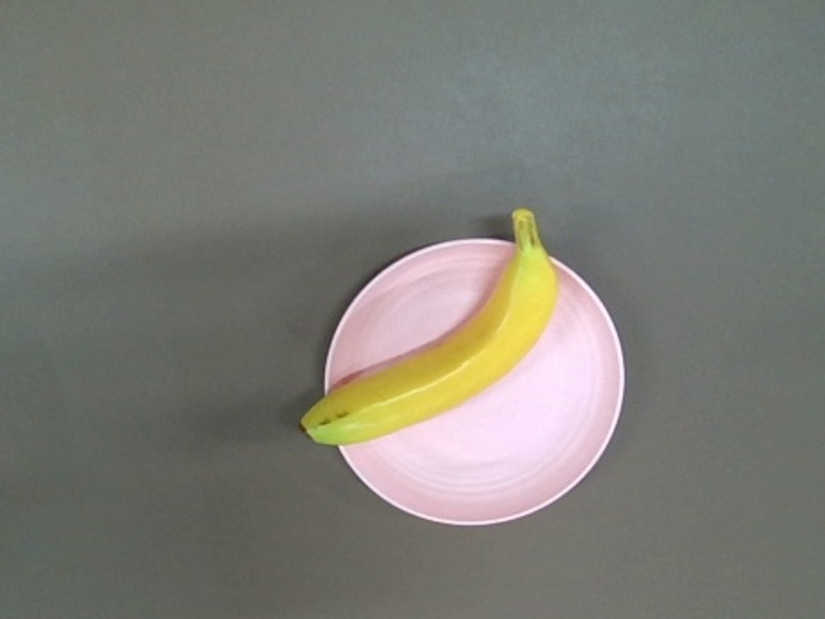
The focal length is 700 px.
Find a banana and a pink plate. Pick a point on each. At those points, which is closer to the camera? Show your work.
Banana: pixel (434, 379), depth ≈ 43.9 cm
Pink plate: pixel (490, 461), depth ≈ 49.5 cm
Depths: 43.9 < 49.5
Closer to the camera: banana
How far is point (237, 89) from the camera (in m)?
0.433
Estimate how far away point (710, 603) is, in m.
0.533
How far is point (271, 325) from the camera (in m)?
0.479
